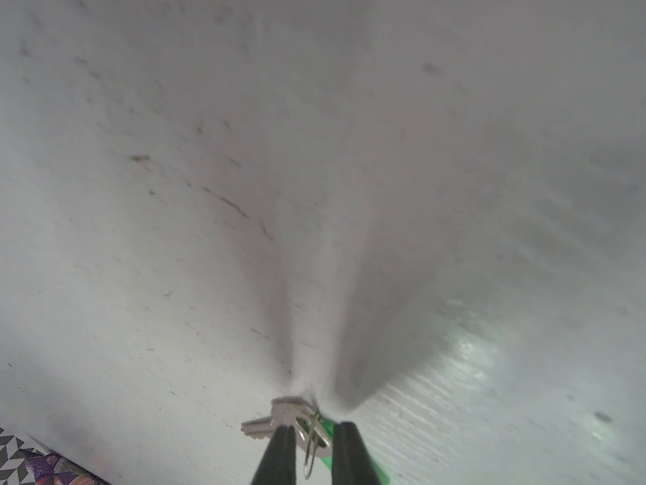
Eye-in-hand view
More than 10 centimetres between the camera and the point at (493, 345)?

no

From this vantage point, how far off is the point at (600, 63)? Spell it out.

four centimetres

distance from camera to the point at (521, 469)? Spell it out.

nine centimetres

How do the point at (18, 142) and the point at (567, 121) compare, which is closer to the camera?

the point at (567, 121)

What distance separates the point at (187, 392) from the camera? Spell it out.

thirteen centimetres

